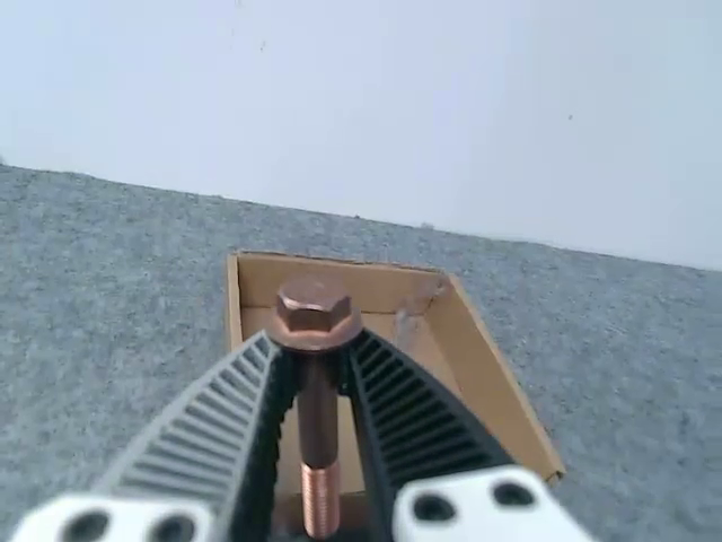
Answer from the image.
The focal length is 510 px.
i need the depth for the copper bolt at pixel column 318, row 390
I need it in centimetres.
12.0

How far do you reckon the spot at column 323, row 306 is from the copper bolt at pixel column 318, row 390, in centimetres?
2.2

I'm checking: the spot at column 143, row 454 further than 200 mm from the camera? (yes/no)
No.

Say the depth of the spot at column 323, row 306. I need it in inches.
4.4

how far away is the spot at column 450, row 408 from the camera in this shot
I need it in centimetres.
9.4

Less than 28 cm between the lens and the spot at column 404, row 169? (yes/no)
No.

